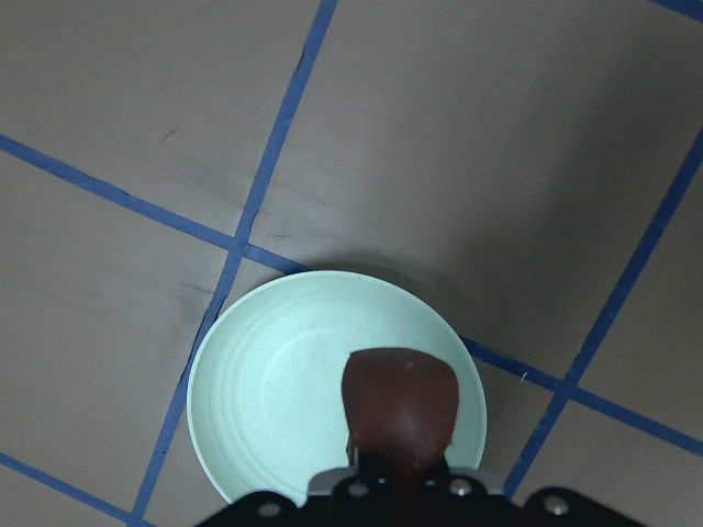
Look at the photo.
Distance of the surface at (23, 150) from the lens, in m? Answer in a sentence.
The surface at (23, 150) has a depth from the camera of 0.350 m.
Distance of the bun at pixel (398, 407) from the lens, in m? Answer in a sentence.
The bun at pixel (398, 407) has a depth from the camera of 0.124 m.
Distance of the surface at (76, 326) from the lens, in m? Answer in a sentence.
The surface at (76, 326) has a depth from the camera of 0.370 m.
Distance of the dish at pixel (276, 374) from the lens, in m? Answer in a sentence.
The dish at pixel (276, 374) has a depth from the camera of 0.357 m.
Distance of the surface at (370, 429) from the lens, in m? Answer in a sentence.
The surface at (370, 429) has a depth from the camera of 0.125 m.
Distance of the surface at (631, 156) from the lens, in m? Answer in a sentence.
The surface at (631, 156) has a depth from the camera of 0.310 m.
